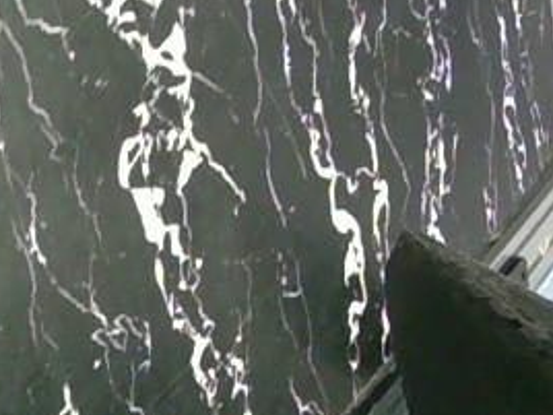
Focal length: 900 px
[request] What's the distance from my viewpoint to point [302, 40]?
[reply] 464 mm.
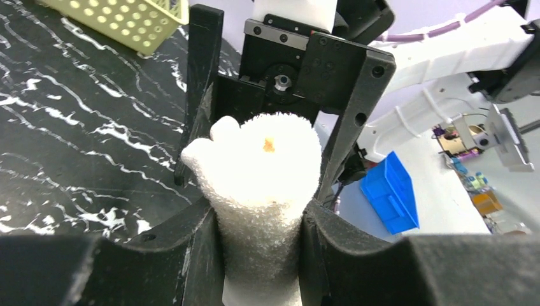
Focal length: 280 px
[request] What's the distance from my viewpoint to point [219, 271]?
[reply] 116 mm.
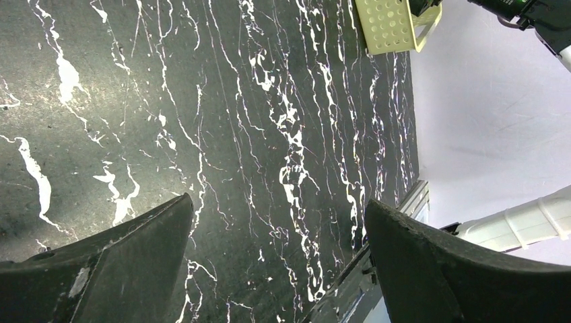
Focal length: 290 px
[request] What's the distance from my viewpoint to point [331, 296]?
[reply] 455 mm.
